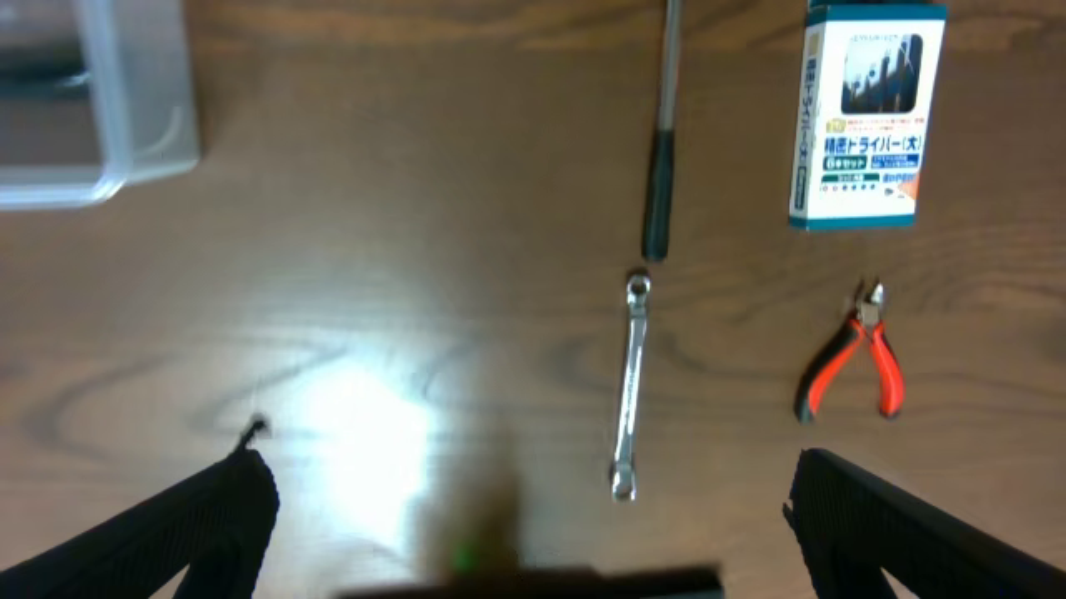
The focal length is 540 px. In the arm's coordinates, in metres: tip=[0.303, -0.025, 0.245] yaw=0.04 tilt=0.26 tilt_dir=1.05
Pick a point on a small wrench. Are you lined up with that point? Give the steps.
Small wrench: at (638, 288)
Going straight down, the gripper lands at: (474, 267)
Error right in the image ≈ 0.107 m
Error up in the image ≈ -0.015 m
Image right, in the arm's axes = (cos(yaw), sin(yaw)) = (cos(0.04), sin(0.04)) = (0.999, 0.040)
Image up, in the arm's axes = (-sin(yaw), cos(yaw)) = (-0.040, 0.999)
Move = error right · image right + error up · image up = 0.107 · (0.999, 0.040) + (-0.015) · (-0.040, 0.999) = (0.107, -0.011) m
Goal = tip + move = (0.303, -0.025) + (0.107, -0.011) = (0.410, -0.036) m
Length of the move = √(0.107² + (-0.011)²) = 0.108 m
Lined up (within 0.02 m)? 0.108 ≥ 0.02, so no
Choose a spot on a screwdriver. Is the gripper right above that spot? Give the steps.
Screwdriver: at (660, 177)
Going straight down, the gripper lands at: (474, 267)
Error right in the image ≈ 0.114 m
Error up in the image ≈ 0.057 m
Image right, in the arm's axes = (cos(yaw), sin(yaw)) = (cos(0.04), sin(0.04)) = (0.999, 0.040)
Image up, in the arm's axes = (-sin(yaw), cos(yaw)) = (-0.040, 0.999)
Move = error right · image right + error up · image up = 0.114 · (0.999, 0.040) + 0.057 · (-0.040, 0.999) = (0.112, 0.062) m
Goal = tip + move = (0.303, -0.025) + (0.112, 0.062) = (0.415, 0.037) m
Length of the move = √(0.112² + 0.062²) = 0.128 m
Lined up (within 0.02 m)? 0.128 ≥ 0.02, so no
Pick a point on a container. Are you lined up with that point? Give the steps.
Container: at (130, 140)
Going straight down, the gripper lands at: (474, 267)
Error right in the image ≈ -0.144 m
Error up in the image ≈ 0.071 m
Image right, in the arm's axes = (cos(yaw), sin(yaw)) = (cos(0.04), sin(0.04)) = (0.999, 0.040)
Image up, in the arm's axes = (-sin(yaw), cos(yaw)) = (-0.040, 0.999)
Move = error right · image right + error up · image up = -0.144 · (0.999, 0.040) + 0.071 · (-0.040, 0.999) = (-0.147, 0.065) m
Goal = tip + move = (0.303, -0.025) + (-0.147, 0.065) = (0.156, 0.040) m
Length of the move = √((-0.147)² + 0.065²) = 0.161 m
Lined up (within 0.02 m)? 0.161 ≥ 0.02, so no
